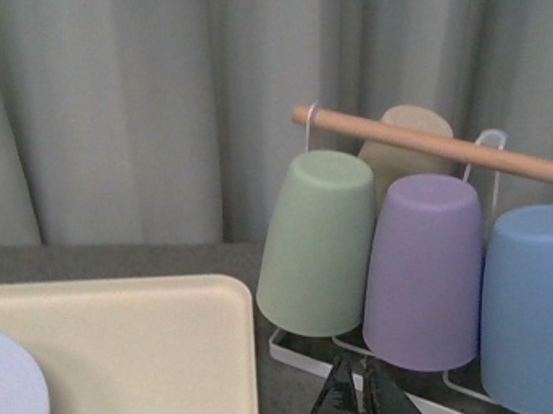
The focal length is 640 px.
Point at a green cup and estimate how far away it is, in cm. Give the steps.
Location: (318, 245)
Edges: (304, 336), (331, 149)
Size in pixels = √((331 − 304)² + (336 − 149)²) = 189 px
Actual size ≈ 12.3 cm
Distance from the camera = focal length × actual size / size in pixels = 640 × 12.3 / 189 = 41.7 cm
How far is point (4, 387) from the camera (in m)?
0.423
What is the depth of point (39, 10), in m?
0.493
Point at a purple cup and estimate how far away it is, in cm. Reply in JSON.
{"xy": [424, 274], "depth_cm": 36.6}
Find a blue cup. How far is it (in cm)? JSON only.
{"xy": [548, 308], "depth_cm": 33.7}
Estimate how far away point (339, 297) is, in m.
0.404
